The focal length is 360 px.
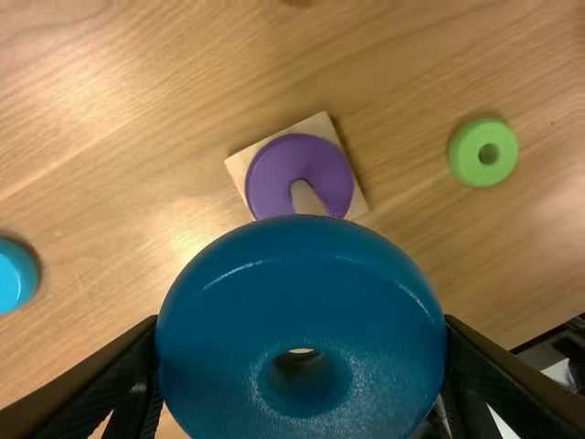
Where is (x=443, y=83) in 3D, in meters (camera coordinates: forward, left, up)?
(0.280, -0.117, 0.106)

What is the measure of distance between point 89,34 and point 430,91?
259 millimetres

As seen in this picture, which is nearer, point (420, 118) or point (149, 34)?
point (149, 34)

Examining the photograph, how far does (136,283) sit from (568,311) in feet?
1.290

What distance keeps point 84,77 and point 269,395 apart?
0.276 metres

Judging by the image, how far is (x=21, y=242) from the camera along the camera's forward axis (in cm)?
28.6

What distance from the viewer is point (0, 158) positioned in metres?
0.271

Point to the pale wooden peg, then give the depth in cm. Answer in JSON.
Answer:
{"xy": [307, 196], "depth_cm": 21.9}

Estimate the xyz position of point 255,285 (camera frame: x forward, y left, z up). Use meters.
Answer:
(0.071, 0.008, -0.013)

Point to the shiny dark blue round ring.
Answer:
[302,264]

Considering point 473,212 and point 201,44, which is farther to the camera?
point 473,212

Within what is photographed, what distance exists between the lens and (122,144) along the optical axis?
0.275 meters

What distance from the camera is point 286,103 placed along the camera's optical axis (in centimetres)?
27.6

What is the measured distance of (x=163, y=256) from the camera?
297 mm

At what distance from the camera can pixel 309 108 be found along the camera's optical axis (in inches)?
10.94

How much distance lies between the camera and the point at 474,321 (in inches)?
12.95

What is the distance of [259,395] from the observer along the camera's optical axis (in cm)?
7.8

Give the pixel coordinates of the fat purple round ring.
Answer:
(273, 179)

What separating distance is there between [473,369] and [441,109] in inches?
10.33
